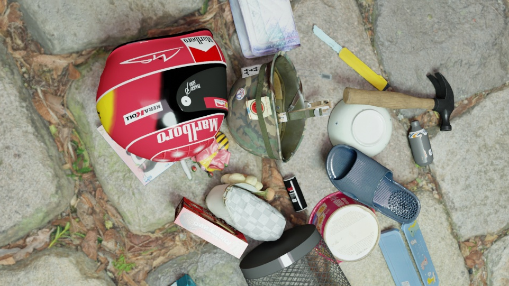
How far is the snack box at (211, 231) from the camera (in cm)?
104.4
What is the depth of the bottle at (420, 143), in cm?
116.8
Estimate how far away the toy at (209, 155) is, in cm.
106.7
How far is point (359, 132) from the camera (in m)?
1.082
